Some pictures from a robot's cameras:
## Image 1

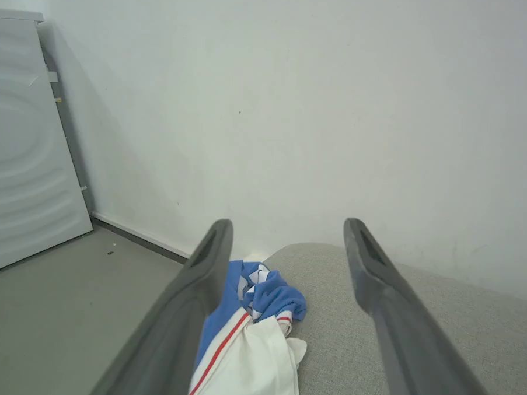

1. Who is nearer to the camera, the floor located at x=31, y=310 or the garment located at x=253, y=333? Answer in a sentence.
In this photo, of the floor located at x=31, y=310 and the garment located at x=253, y=333, the one closer to the camera is the garment.
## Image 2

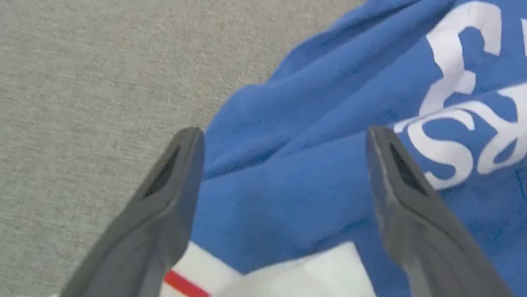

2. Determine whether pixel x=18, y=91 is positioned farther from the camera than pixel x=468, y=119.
Yep
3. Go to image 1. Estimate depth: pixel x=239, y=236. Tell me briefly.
Measured from the camera, pixel x=239, y=236 is 84.6cm away.
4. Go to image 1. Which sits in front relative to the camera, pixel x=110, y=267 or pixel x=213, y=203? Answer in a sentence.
Of the two, pixel x=110, y=267 and pixel x=213, y=203, the one nearest the camera is pixel x=213, y=203.
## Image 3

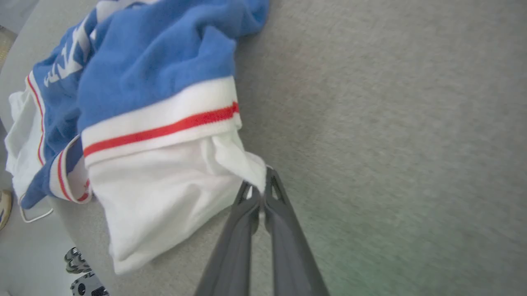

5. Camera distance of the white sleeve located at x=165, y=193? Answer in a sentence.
The range from the camera to the white sleeve located at x=165, y=193 is 10.7cm.
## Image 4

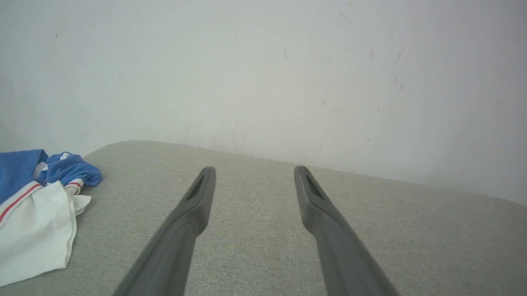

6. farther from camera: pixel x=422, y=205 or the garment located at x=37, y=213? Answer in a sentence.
Ranking pixel x=422, y=205 and the garment located at x=37, y=213 by depth, the farther comes out as pixel x=422, y=205.
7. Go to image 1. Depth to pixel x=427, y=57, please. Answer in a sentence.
Seen from the camera, pixel x=427, y=57 lies at a depth of 41.8cm.
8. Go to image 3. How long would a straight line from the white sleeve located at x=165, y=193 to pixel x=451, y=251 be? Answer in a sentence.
The distance from the white sleeve located at x=165, y=193 to pixel x=451, y=251 is 14.2cm.
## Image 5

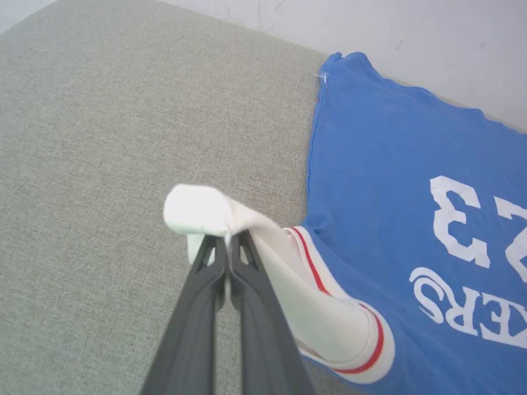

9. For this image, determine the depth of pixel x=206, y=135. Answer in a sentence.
From where the picture was taken, pixel x=206, y=135 is about 23.5cm away.
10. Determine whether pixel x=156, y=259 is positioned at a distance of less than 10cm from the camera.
Nope
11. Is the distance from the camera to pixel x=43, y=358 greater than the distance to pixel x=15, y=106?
Nope
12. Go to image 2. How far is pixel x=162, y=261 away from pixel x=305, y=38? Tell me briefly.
Going straight from pixel x=162, y=261 to pixel x=305, y=38 covers 16.7cm.
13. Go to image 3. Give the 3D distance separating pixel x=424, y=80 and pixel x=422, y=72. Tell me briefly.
The real-world distance between pixel x=424, y=80 and pixel x=422, y=72 is approximately 0.5cm.
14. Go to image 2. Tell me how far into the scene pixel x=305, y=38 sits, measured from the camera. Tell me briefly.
The camera sees pixel x=305, y=38 at a depth of 22.3cm.
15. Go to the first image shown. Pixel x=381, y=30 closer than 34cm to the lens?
Nope
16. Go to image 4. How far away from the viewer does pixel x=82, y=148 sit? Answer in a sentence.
The distance between the camera and pixel x=82, y=148 comes out to 67.3cm.
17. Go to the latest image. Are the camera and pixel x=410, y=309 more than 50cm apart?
Nope
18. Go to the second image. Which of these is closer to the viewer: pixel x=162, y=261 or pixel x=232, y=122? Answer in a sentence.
Between pixel x=162, y=261 and pixel x=232, y=122, the lens is nearest to pixel x=162, y=261.
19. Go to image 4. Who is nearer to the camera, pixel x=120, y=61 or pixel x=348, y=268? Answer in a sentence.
Comparing how far pixel x=120, y=61 and pixel x=348, y=268 are from the camera, the nearer is pixel x=348, y=268.
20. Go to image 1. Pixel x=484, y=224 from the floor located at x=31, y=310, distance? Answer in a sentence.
The distance separating pixel x=484, y=224 and the floor located at x=31, y=310 is roughly 117.0cm.
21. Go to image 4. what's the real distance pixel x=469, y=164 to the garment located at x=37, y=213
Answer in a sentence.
The segment joining pixel x=469, y=164 and the garment located at x=37, y=213 has a length of 94.4cm.
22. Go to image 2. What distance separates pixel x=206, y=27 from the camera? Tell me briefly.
The photo places pixel x=206, y=27 at a depth of 22.3cm.
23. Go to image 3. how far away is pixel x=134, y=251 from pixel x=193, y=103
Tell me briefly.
Measured in 3D, the distance from pixel x=193, y=103 to pixel x=134, y=251 is 9.4cm.
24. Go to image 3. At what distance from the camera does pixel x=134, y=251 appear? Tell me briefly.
The photo places pixel x=134, y=251 at a depth of 11.5cm.
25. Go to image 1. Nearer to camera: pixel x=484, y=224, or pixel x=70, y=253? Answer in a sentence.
From the camera's viewpoint, the closer of pixel x=484, y=224 and pixel x=70, y=253 is pixel x=484, y=224.
